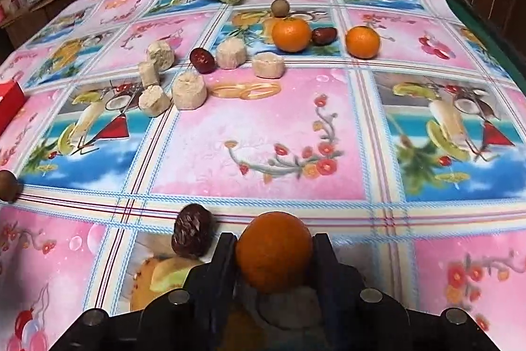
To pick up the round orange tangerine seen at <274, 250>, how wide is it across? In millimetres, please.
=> Approx. 28 millimetres.
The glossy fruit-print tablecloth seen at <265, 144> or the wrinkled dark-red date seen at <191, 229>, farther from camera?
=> The glossy fruit-print tablecloth.
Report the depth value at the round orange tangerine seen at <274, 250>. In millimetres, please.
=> Approx. 98 millimetres.
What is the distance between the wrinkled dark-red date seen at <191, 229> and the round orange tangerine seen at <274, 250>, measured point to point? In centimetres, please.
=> Approx. 4.9 centimetres.
